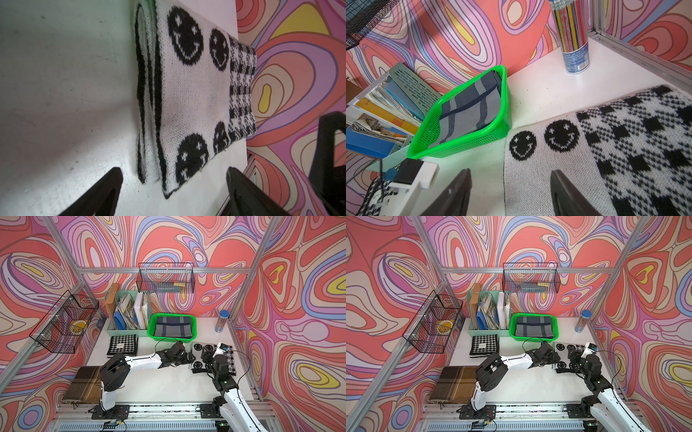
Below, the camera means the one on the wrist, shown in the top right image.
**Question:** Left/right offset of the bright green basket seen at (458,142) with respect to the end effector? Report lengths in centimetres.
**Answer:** left: 13.6

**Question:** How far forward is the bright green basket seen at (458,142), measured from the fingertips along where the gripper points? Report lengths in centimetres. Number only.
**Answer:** 16.5

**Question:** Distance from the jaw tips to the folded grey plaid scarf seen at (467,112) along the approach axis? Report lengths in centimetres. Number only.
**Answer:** 32.4

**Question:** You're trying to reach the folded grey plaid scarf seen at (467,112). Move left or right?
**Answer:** left

